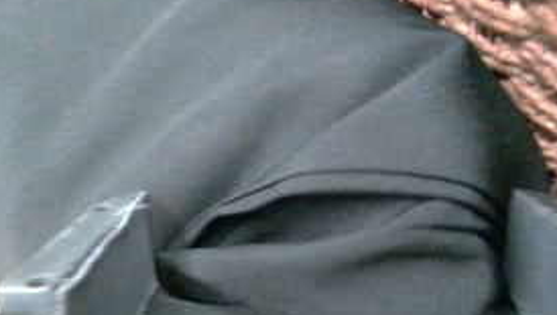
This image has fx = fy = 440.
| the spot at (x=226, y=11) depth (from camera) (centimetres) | 12.0 |
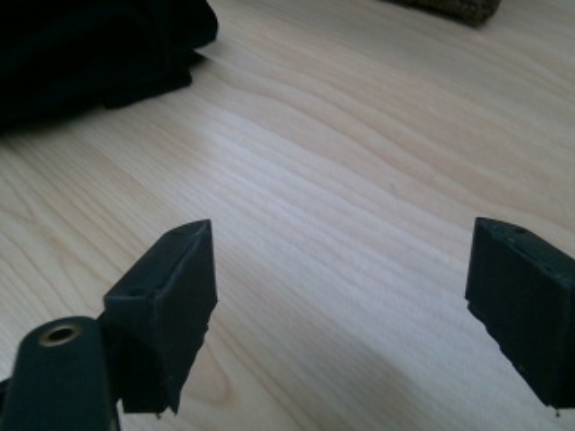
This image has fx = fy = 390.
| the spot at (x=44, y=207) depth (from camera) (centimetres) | 16.0 |
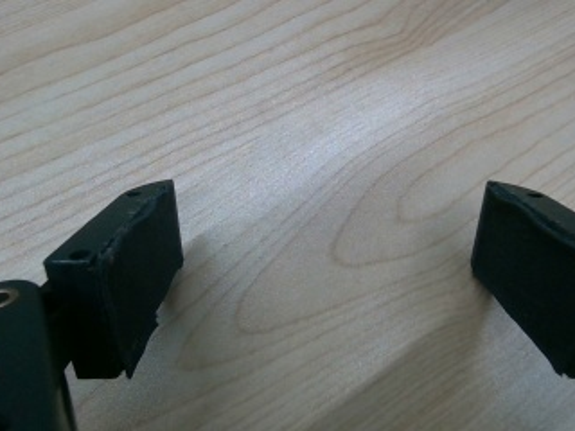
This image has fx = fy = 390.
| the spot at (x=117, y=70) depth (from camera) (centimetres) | 13.2 |
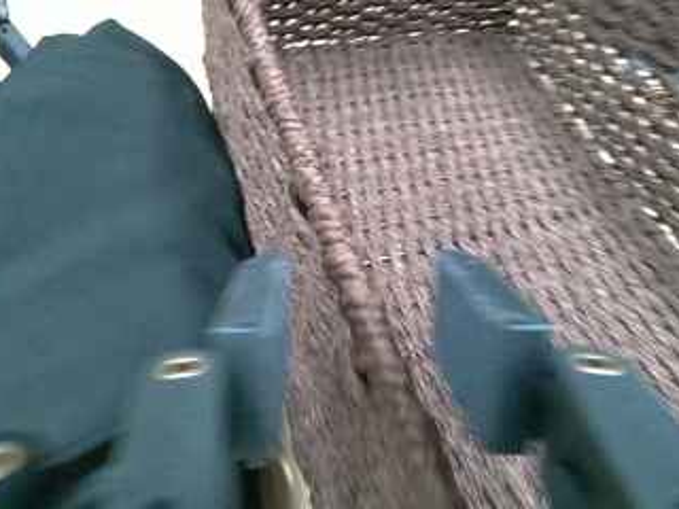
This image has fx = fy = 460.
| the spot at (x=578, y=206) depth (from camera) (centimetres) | 30.0 |
